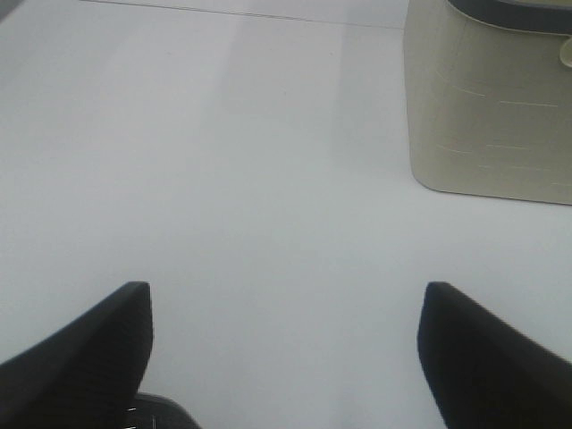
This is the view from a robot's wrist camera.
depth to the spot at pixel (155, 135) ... 51.6 centimetres.
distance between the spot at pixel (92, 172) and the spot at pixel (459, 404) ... 45.5 centimetres.
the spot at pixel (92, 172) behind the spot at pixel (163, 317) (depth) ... 10.3 centimetres.
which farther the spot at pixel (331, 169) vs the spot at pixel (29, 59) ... The spot at pixel (29, 59).
